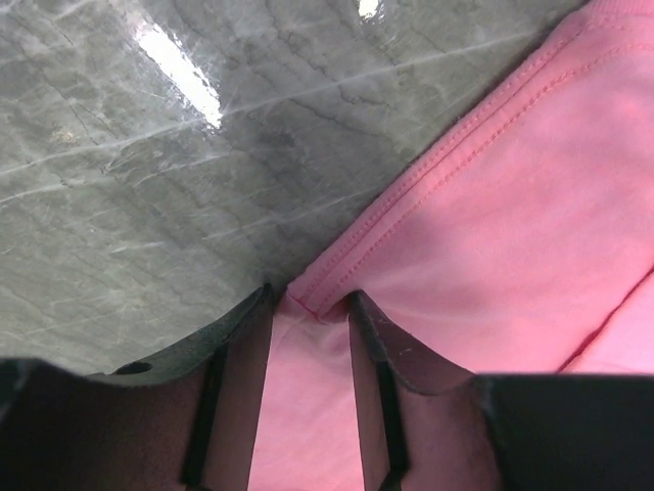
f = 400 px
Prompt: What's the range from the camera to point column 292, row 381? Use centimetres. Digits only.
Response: 17.3

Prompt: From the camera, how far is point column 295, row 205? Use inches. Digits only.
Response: 5.2

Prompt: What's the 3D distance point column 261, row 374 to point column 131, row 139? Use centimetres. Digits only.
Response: 8.2

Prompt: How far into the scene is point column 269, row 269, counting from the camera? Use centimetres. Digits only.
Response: 14.6

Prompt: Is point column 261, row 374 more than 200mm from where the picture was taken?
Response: no

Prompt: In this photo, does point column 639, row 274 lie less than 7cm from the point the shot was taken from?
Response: no

